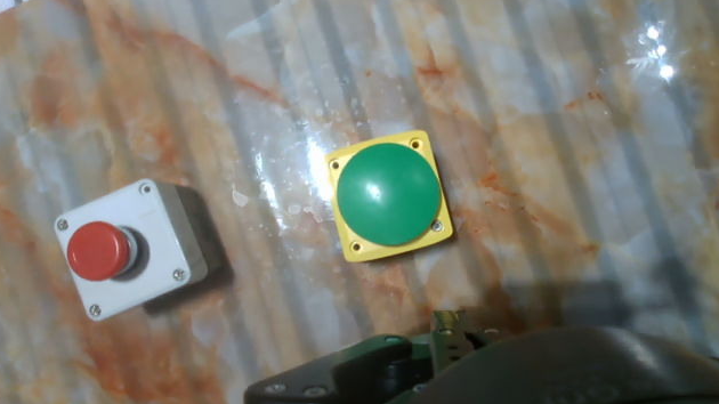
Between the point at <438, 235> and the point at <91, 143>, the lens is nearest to the point at <438, 235>.
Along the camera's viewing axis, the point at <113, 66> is 40.6 cm out.
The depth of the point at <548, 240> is 38.0 cm.
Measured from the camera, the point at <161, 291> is 32.7 cm away.
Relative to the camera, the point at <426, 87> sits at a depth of 39.0 cm.
